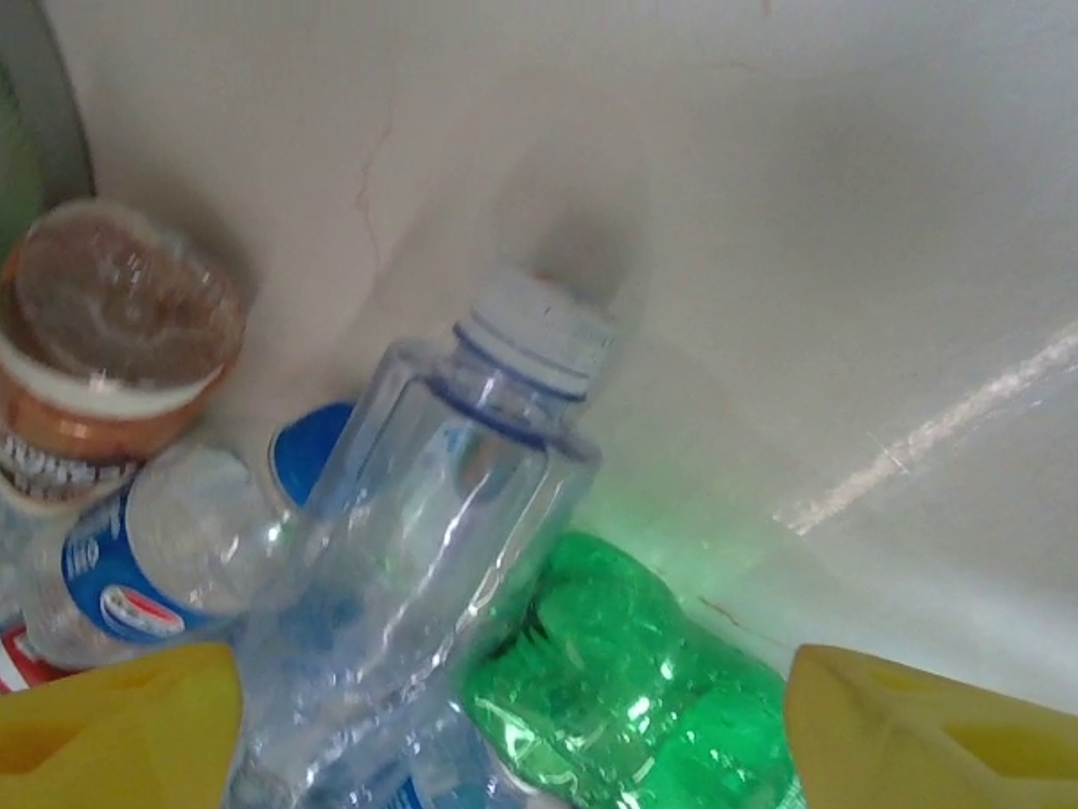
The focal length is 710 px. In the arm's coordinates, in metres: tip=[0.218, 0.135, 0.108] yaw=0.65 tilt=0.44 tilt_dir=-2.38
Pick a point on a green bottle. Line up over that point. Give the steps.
Green bottle: pixel (621, 709)
Going straight down, the gripper lands at: (681, 392)
Gap right in the image ≈ 0.005 m (as if seen from straight overhead; perspective puts the point's pixel left of the landing spot)
Gap up in the image ≈ -0.056 m
Image right, in the arm's axes = (cos(yaw), sin(yaw)) = (cos(0.65), sin(0.65)) = (0.796, 0.605)
Image up, in the arm's axes = (-sin(yaw), cos(yaw)) = (-0.605, 0.796)
Move = gap right · image right + gap up · image up = 0.005 · (0.796, 0.605) + (-0.056) · (-0.605, 0.796) = (0.038, -0.042) m
Goal = tip + move = (0.218, 0.135) + (0.038, -0.042) = (0.256, 0.093) m
Distance to move = √(0.038² + (-0.042)²) = 0.057 m
Lined up before the move (within 0.02 m)? 0.057 ≥ 0.02, so no
